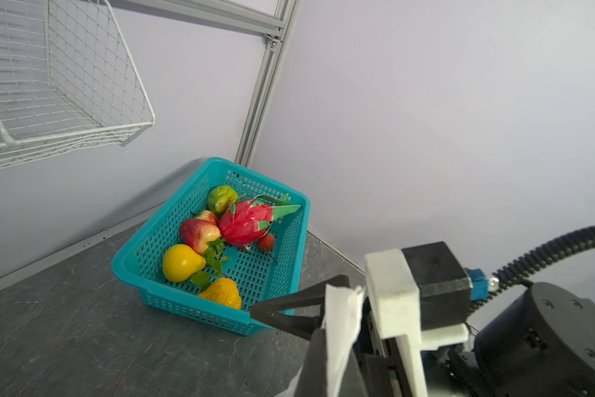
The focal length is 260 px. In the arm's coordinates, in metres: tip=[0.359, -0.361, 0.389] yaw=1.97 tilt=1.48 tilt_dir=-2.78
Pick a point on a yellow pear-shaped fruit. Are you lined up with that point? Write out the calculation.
Yellow pear-shaped fruit: at (180, 263)
Where the gripper would land if lowered straight down: below the image
Error right in the image ~ -0.133 m
Error up in the image ~ 0.268 m
Image right, in the arm's axes = (cos(yaw), sin(yaw)) = (cos(1.97), sin(1.97)) = (-0.389, 0.921)
Image up, in the arm's axes = (-sin(yaw), cos(yaw)) = (-0.921, -0.389)
Move = error right * image right + error up * image up = -0.133 * (-0.389, 0.921) + 0.268 * (-0.921, -0.389) = (-0.195, -0.227) m
Goal = tip + move = (0.359, -0.361) + (-0.195, -0.227) = (0.164, -0.588) m
Distance to move = sqrt((-0.195)**2 + (-0.227)**2) = 0.299 m
Lined up (within 0.02 m)? 0.299 >= 0.02, so no
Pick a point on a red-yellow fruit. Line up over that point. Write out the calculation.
Red-yellow fruit: at (197, 234)
Where the gripper would land if lowered straight down: below the image
Error right in the image ~ -0.128 m
Error up in the image ~ 0.321 m
Image right, in the arm's axes = (cos(yaw), sin(yaw)) = (cos(1.97), sin(1.97)) = (-0.389, 0.921)
Image up, in the arm's axes = (-sin(yaw), cos(yaw)) = (-0.921, -0.389)
Move = error right * image right + error up * image up = -0.128 * (-0.389, 0.921) + 0.321 * (-0.921, -0.389) = (-0.246, -0.243) m
Goal = tip + move = (0.359, -0.361) + (-0.246, -0.243) = (0.113, -0.604) m
Distance to move = sqrt((-0.246)**2 + (-0.243)**2) = 0.346 m
Already lined up (within 0.02 m)? 0.346 >= 0.02, so no
